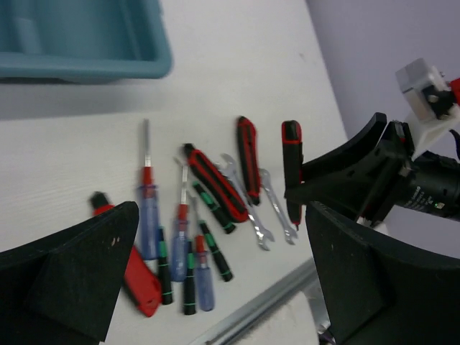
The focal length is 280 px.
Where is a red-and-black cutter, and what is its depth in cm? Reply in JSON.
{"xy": [206, 172], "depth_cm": 42.6}
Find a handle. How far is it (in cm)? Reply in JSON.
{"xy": [227, 226], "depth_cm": 43.4}
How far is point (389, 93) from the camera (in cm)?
70.0
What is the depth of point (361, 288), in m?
0.086
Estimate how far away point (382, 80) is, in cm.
70.6
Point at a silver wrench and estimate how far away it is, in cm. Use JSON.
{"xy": [290, 233], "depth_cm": 53.5}
